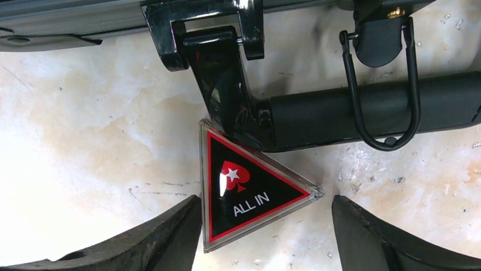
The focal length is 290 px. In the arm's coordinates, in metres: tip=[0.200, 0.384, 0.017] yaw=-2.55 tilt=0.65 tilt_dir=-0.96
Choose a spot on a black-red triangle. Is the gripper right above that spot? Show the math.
Black-red triangle: at (267, 185)
Spot straight below the gripper: (268, 200)
Offset right in the picture ≈ -0.001 m
Offset up in the picture ≈ 0.011 m
Picture right, in the arm's axes = (cos(yaw), sin(yaw)) = (cos(-2.55), sin(-2.55)) = (-0.830, -0.558)
Picture up, in the arm's axes = (-sin(yaw), cos(yaw)) = (0.558, -0.830)
Move = offset right · picture right + offset up · picture up = -0.001 · (-0.830, -0.558) + 0.011 · (0.558, -0.830) = (0.007, -0.009) m
Target = tip + move = (0.200, 0.384) + (0.007, -0.009) = (0.207, 0.375) m
Length of the move = √(0.007² + (-0.009)²) = 0.011 m
Lined up (within 0.02 m)? 0.011 < 0.02, so yes
